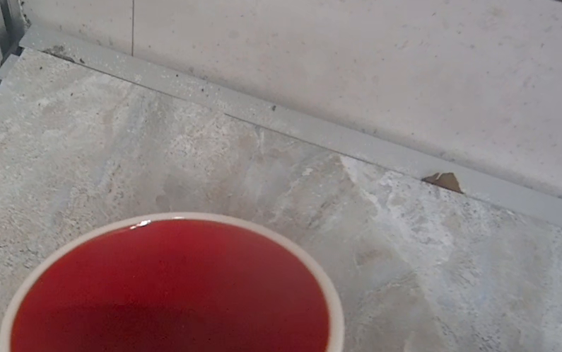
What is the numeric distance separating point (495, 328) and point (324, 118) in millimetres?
145

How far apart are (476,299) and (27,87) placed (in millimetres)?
255

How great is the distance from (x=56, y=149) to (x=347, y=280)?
0.160 m

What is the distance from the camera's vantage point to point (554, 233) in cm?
28.6

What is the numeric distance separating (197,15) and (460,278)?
0.193 meters

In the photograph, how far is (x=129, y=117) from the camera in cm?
26.4

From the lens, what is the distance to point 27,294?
0.103 m

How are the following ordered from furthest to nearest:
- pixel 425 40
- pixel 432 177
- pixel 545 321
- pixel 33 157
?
pixel 432 177 > pixel 425 40 > pixel 545 321 > pixel 33 157

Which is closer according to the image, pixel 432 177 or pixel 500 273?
pixel 500 273

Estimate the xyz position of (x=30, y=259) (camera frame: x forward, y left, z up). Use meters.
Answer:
(0.199, 0.116, -0.034)

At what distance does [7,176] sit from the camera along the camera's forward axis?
0.729ft

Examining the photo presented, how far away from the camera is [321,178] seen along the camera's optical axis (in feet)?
0.888

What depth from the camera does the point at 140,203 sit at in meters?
0.233

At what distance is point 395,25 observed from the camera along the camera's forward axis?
28.3cm

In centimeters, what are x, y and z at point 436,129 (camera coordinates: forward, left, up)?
(31.8, -8.1, 2.0)

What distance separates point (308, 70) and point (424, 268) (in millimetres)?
123

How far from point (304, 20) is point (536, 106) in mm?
123

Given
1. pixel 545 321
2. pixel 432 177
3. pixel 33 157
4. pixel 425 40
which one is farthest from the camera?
pixel 432 177

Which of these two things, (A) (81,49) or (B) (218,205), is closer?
(B) (218,205)

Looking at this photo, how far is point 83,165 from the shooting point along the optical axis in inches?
9.37

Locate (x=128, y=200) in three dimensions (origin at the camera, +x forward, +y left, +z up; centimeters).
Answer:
(23.2, 7.7, -1.0)

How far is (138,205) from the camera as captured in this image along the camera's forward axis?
0.762ft
